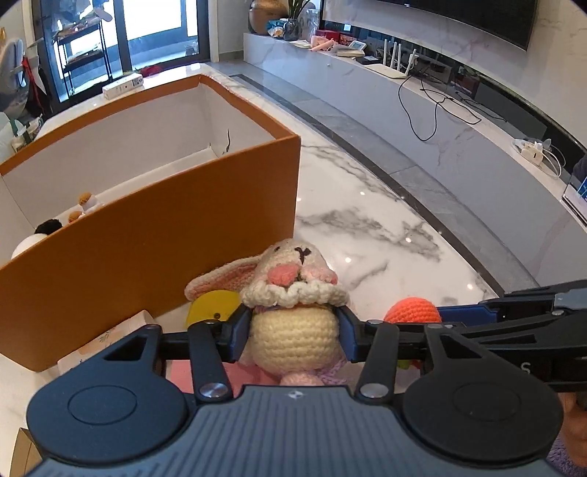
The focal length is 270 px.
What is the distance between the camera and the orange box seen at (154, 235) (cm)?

15.3

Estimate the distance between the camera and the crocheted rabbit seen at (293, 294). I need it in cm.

12.3

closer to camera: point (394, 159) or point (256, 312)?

point (256, 312)

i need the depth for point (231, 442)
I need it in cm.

4.2

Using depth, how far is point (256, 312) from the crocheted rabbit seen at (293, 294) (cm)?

2.2

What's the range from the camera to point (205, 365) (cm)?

7.0

